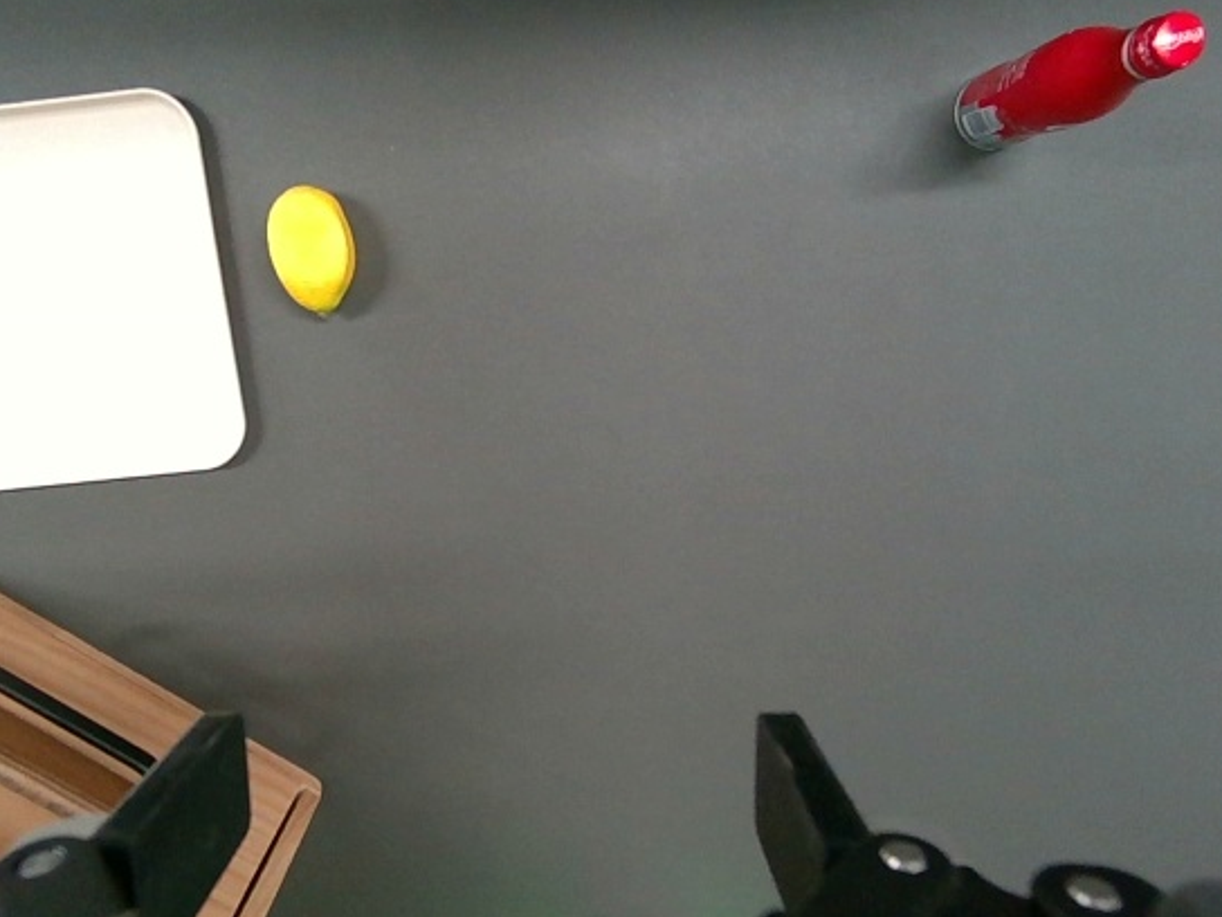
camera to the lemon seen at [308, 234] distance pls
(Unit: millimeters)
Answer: Roughly 573 millimeters from the viewpoint.
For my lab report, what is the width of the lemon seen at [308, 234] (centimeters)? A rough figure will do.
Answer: Around 5 centimeters, I'd say.
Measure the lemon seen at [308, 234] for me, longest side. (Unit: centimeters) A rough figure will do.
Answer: It measures roughly 8 centimeters.
